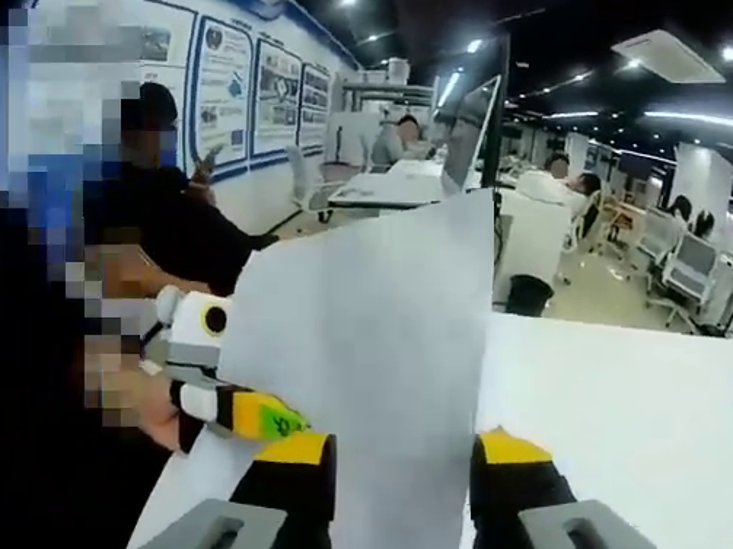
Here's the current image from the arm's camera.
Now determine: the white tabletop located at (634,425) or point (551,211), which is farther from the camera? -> point (551,211)
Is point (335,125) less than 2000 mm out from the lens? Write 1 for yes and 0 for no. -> 0
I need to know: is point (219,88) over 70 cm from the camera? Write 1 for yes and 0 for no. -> 1
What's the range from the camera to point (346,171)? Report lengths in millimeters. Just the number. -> 3797
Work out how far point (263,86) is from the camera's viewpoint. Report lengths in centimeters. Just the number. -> 215.8
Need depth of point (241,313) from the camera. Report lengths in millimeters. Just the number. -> 224
